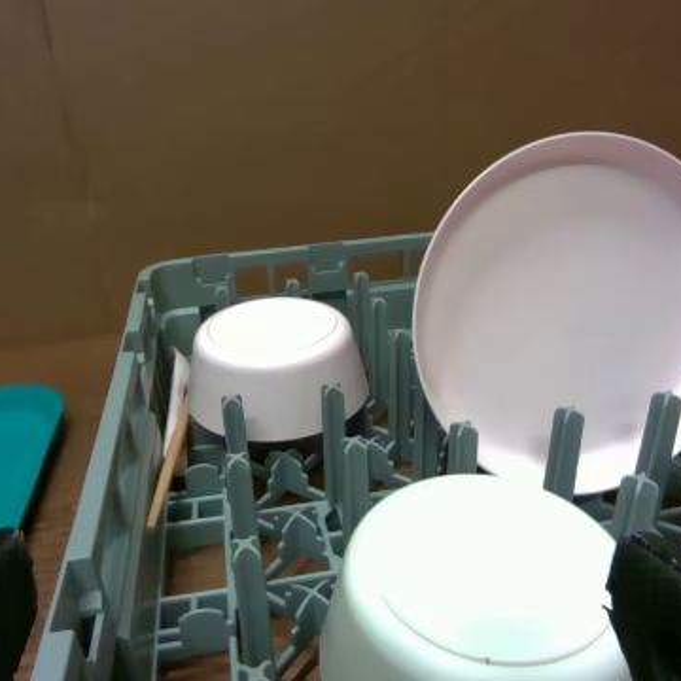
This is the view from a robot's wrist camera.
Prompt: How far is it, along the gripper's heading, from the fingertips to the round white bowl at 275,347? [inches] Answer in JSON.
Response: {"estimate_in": 9.6}

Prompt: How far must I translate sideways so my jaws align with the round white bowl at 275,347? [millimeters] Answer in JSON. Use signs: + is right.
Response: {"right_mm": -28}

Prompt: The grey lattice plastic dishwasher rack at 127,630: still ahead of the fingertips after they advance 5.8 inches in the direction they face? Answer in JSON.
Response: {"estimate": false}

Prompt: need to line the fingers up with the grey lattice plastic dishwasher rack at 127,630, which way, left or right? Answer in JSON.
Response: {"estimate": "left"}

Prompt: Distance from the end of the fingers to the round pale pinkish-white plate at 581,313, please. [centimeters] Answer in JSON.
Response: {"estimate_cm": 27.5}

